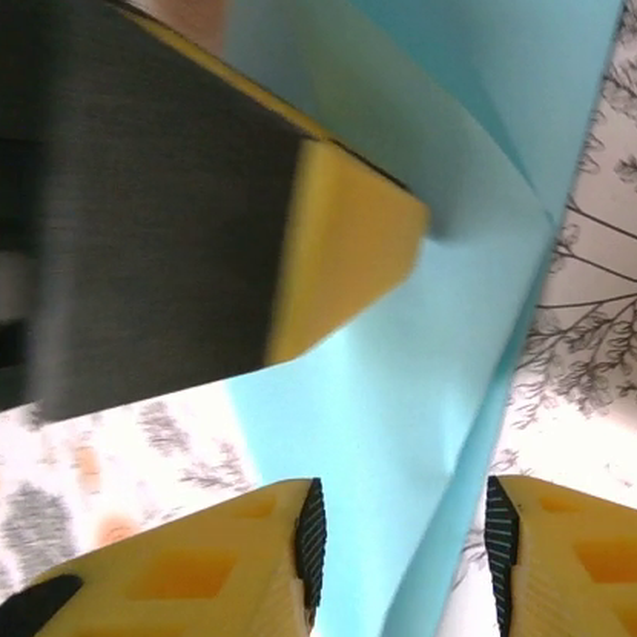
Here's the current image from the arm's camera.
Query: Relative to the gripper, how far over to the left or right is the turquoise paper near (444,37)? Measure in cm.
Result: Right 0.9 centimetres.
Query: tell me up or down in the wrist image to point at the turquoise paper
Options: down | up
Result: up
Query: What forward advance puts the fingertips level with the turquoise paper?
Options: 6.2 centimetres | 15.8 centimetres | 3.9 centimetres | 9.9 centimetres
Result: 6.2 centimetres
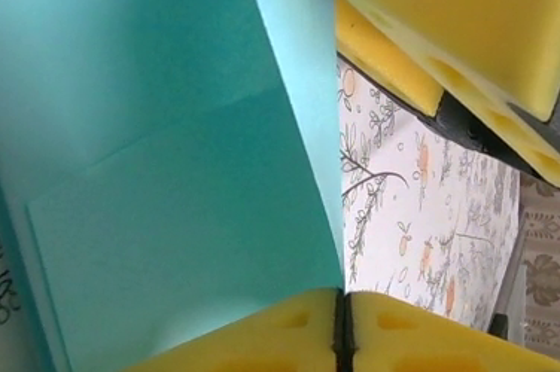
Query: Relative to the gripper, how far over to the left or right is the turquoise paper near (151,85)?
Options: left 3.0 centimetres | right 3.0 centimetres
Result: left 3.0 centimetres
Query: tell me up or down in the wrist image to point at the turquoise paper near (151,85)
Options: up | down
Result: up
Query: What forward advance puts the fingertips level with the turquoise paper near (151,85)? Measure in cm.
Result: 1.3 centimetres.
